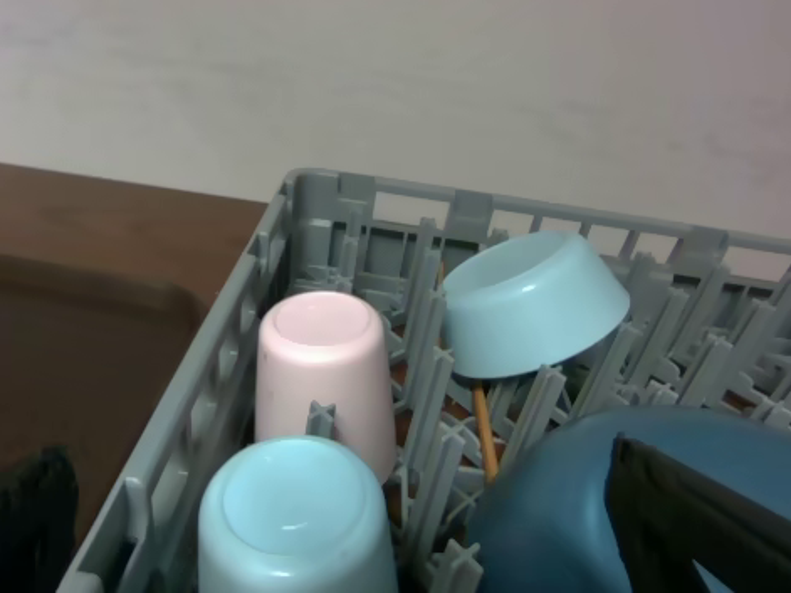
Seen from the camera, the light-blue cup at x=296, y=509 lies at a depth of 0.162 metres.
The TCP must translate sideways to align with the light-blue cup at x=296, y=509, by 0.010 metres left.
